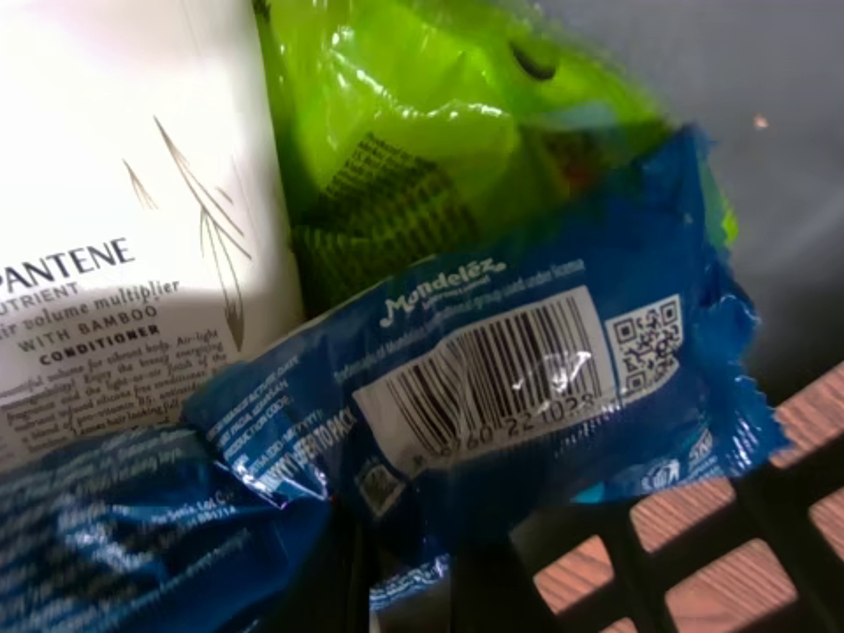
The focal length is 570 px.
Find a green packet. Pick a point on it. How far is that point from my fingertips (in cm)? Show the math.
Where the fingertips would meet: at (396, 520), depth ≈ 9.5 cm
Green packet: at (449, 116), depth ≈ 9.2 cm
Forward = object depth − fingertip depth = 9.2 − 9.5 = -0.3 cm
Right of the fingertips ≈ 0.8 cm
Down from the fingertips ≈ -6.6 cm
Distance = √(forward² + right² + down²) = √((-0.3)² + 0.8² + (-6.6)²) = 6.7 cm
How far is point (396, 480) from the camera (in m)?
0.08
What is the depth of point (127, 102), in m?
0.08
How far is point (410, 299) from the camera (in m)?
0.08
